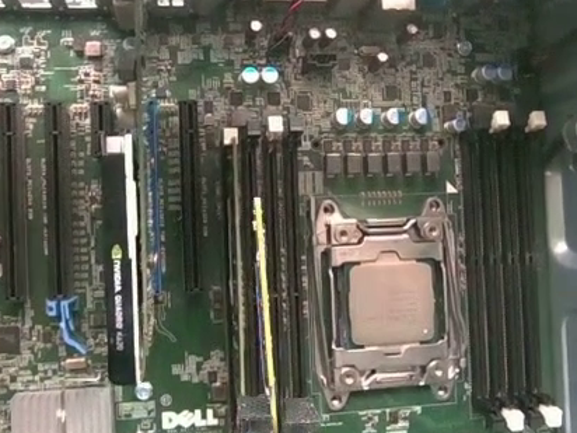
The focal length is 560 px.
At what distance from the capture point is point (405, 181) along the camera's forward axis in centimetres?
28.8

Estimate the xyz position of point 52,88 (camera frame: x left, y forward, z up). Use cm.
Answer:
(11.1, 25.1, 6.0)

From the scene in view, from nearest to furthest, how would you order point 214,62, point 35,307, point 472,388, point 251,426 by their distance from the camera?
point 251,426
point 35,307
point 214,62
point 472,388

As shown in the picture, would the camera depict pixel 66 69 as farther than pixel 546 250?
No

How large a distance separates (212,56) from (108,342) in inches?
5.80

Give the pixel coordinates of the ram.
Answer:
(266, 330)

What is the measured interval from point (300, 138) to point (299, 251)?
0.06m

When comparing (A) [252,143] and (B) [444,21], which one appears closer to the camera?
(A) [252,143]

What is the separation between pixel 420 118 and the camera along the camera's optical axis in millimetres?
282

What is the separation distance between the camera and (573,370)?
0.29m

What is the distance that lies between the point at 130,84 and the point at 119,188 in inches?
1.45

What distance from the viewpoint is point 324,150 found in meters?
0.28

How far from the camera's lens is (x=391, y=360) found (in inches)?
10.93

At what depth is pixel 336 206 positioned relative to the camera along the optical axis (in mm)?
279

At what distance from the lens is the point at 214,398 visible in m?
0.26

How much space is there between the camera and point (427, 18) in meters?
0.29

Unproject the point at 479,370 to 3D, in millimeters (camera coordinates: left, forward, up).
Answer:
(-97, 292, -78)

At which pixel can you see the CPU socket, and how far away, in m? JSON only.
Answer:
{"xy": [390, 304], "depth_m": 0.278}

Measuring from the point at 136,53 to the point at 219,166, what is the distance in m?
0.09
